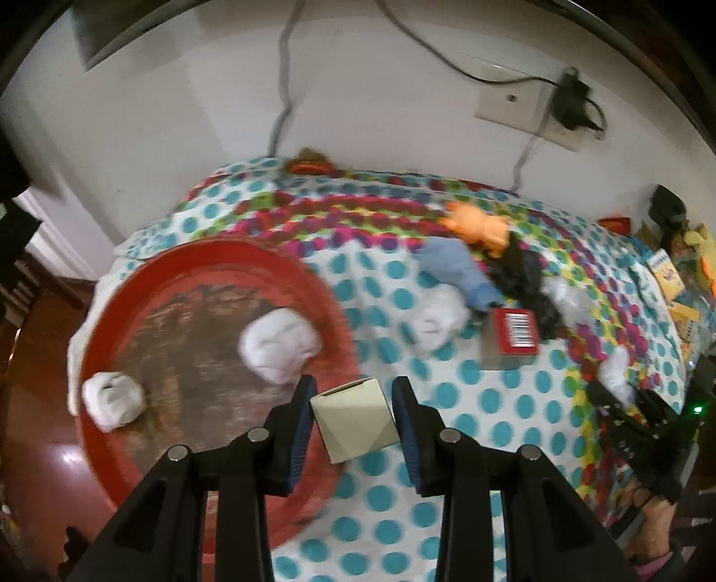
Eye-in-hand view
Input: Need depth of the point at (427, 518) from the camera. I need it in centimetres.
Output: 17.3 cm.
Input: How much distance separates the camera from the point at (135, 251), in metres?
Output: 0.498 m.
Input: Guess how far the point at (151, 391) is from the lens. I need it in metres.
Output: 0.225 m.
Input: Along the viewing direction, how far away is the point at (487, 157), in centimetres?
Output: 31.9 cm.
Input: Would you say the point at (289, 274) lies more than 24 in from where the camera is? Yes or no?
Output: No.
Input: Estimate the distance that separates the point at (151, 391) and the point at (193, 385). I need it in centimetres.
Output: 5.9 cm.
